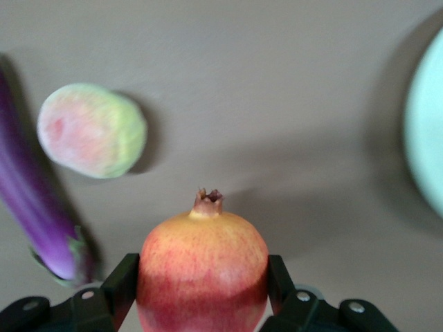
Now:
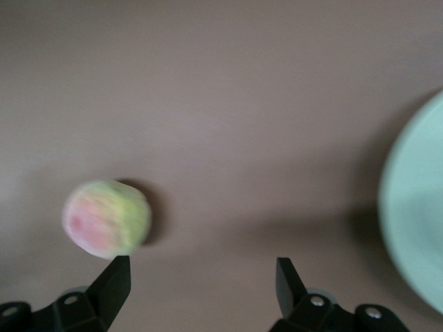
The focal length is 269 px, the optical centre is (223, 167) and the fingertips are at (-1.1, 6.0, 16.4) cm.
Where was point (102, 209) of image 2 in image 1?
[94, 111]
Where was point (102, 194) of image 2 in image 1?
[93, 93]
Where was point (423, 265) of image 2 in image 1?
out of view
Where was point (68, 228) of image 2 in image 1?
[44, 135]
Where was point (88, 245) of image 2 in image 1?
[71, 155]
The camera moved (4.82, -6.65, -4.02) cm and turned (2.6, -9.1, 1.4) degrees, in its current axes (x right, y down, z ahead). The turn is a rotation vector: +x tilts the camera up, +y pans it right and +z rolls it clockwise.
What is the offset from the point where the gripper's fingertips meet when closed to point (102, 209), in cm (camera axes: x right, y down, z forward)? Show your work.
In image 1: (94, 111)
Lens distortion: small
Corrected for the turn = (94, 111) rotated by (-2.6, 9.1, -1.4) degrees = (143, 129)
Parallax in y = 129 - 209 = -80 px
Pixels from centre = 129 - 167 = -38 px
Depth = (focal length × move down - pixels from centre × move ahead) / parallax = (269 × (-6.65) - (-38) × (-4.02)) / (-80) = (-1788.85 - 152.76) / (-80) = -1941.61 / (-80) = 24.3 cm
Right of the camera = (x - centre x) × depth / focal length = (102 - 223) × 24.3 / 269 = -10.9 cm
Down from the camera = (y - centre y) × depth / focal length = (209 - 167) × 24.3 / 269 = 3.8 cm
From the fingertips = (right, down, depth) - fingertips = (-10.9, 3.8, 24.3) - (-1.1, 6.0, 16.4) = (-9.8, -2.2, 7.9) cm
Between the fingers? no
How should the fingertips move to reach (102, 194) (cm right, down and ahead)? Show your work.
In image 1: (93, 93)
Lens distortion: small
Corrected for the turn = (93, 93) rotated by (-2.6, 9.1, -1.4) degrees = (142, 112)
Parallax in y = 112 - 194 = -82 px
Pixels from centre = 112 - 167 = -55 px
Depth = (focal length × move down - pixels from centre × move ahead) / parallax = (269 × (-6.65) - (-55) × (-4.02)) / (-82) = (-1788.85 - 221.1) / (-82) = -2009.95 / (-82) = 24.5 cm
Right of the camera = (x - centre x) × depth / focal length = (102 - 223) × 24.5 / 269 = -11.0 cm
Down from the camera = (y - centre y) × depth / focal length = (194 - 167) × 24.5 / 269 = 2.5 cm
From the fingertips = (right, down, depth) - fingertips = (-11.0, 2.5, 24.5) - (-1.1, 6.0, 16.4) = (-9.9, -3.5, 8.1) cm
Between the fingers? no
